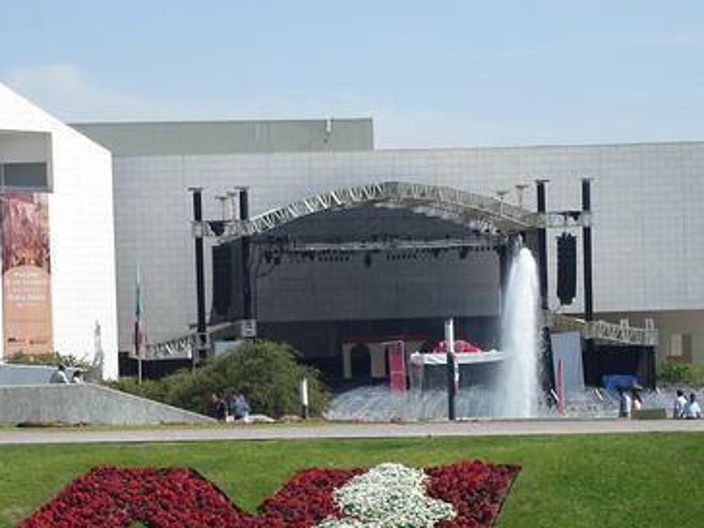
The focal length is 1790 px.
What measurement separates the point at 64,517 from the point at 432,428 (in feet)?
38.2

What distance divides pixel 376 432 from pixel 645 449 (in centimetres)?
727

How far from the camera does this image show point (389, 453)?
34.0 meters

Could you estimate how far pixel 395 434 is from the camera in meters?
37.7

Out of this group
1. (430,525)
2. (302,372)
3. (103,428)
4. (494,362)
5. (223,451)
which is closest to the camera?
(430,525)

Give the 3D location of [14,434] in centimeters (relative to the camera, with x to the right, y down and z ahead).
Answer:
(-762, 384, 4020)

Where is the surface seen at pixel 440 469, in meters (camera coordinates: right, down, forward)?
(1.58, 3.67, 31.91)

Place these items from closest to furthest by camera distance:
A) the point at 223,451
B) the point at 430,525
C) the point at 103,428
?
the point at 430,525, the point at 223,451, the point at 103,428

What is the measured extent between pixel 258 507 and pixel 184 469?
2605 mm

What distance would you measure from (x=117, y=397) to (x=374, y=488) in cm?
1821

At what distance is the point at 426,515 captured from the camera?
97.5 ft

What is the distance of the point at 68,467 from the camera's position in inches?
1334

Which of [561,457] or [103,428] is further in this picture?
[103,428]

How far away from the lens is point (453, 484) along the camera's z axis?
31.0m

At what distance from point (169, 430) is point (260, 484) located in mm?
8828

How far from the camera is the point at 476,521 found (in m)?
29.5

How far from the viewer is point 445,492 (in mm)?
30696

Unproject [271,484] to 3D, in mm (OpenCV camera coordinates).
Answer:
(-1458, 4006, 32371)

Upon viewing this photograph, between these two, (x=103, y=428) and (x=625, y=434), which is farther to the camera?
(x=103, y=428)

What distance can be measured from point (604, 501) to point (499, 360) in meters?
44.8

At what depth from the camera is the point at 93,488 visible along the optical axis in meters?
32.1

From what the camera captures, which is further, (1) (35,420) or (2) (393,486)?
(1) (35,420)

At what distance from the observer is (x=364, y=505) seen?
30.4m
